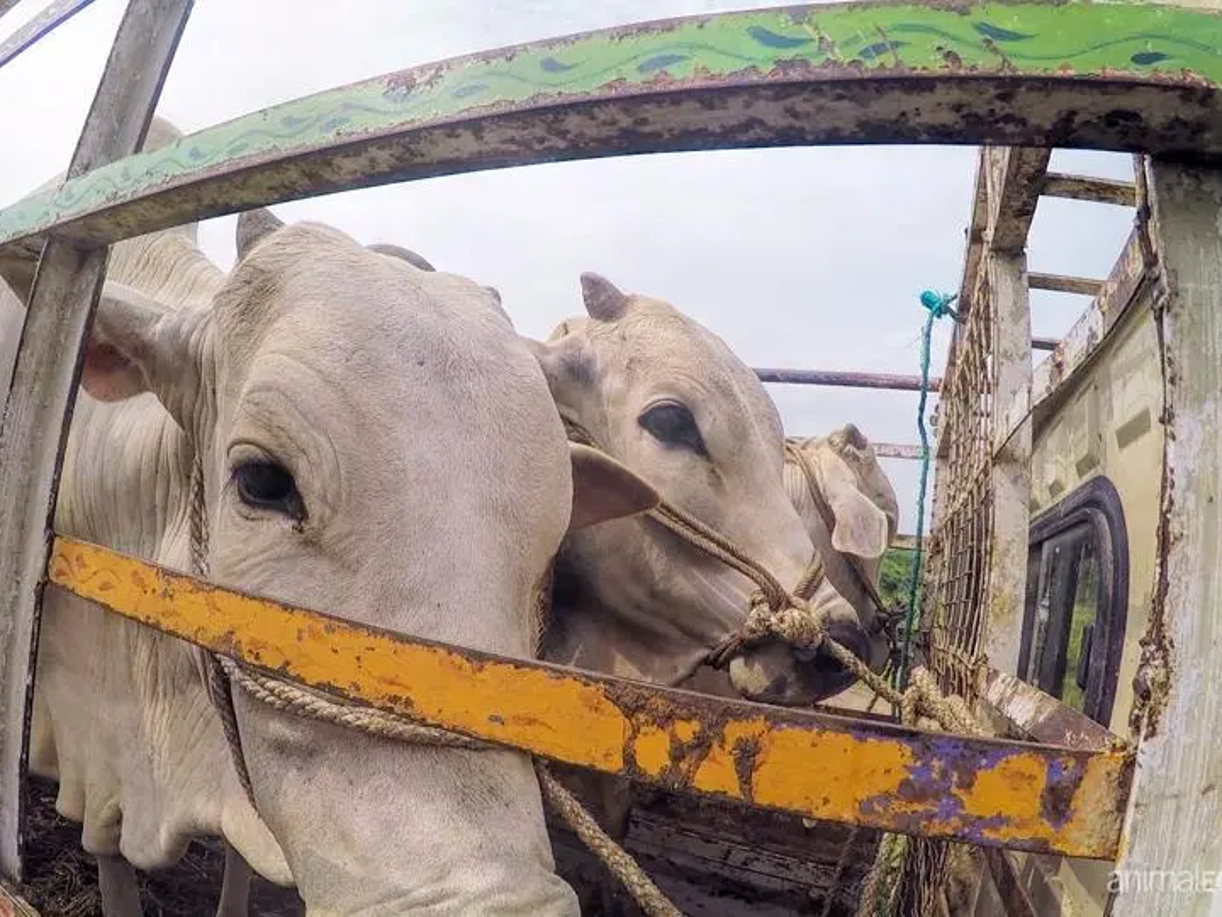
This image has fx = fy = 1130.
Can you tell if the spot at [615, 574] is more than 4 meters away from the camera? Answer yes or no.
No
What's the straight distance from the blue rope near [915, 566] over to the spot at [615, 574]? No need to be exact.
0.9 meters
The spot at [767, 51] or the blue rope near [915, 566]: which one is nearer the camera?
The spot at [767, 51]
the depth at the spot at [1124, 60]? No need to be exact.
0.7 meters
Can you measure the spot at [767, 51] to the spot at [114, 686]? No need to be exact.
1.3 meters
